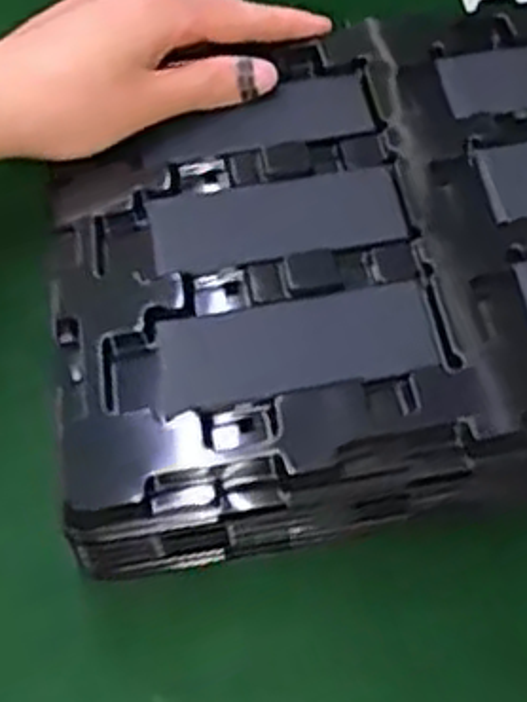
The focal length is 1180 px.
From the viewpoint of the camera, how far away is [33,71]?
0.443 m

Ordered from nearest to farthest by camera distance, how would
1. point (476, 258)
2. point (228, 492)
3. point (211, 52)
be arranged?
point (228, 492) → point (476, 258) → point (211, 52)

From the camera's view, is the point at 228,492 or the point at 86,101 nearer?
the point at 228,492

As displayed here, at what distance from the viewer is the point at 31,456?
43.8 cm

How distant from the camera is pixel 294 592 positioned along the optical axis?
406 millimetres

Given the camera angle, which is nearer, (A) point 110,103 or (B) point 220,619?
(B) point 220,619

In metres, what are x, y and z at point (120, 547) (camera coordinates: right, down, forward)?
(-0.045, 0.061, 0.388)

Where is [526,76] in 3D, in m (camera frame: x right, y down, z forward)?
(0.109, -0.114, 0.475)

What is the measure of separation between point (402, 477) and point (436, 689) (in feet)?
0.216

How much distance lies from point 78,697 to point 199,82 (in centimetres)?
23.1

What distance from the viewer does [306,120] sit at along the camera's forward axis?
1.540ft

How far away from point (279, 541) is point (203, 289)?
91 mm

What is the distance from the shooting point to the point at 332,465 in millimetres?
379

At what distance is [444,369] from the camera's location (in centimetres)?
39.4

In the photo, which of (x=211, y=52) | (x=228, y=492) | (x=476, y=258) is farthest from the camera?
(x=211, y=52)

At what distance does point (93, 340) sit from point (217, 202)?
75 millimetres

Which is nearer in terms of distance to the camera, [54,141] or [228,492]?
[228,492]

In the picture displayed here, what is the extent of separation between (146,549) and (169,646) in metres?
0.033

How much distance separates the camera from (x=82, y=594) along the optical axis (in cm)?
40.9

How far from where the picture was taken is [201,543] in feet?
1.295

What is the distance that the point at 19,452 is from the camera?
0.438 metres

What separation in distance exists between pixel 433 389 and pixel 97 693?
0.142 meters

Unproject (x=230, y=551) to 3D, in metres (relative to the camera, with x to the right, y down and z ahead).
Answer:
(-0.011, 0.065, 0.406)
